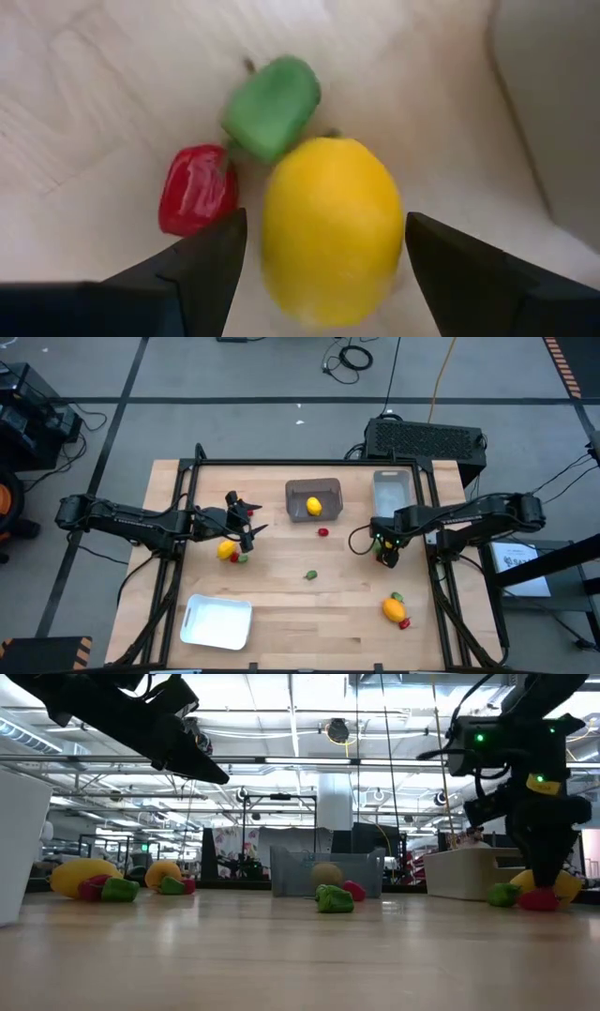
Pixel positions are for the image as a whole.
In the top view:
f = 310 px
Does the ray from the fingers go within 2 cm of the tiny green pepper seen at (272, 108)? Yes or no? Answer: no
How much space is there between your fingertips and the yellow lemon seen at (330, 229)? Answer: approximately 1 in
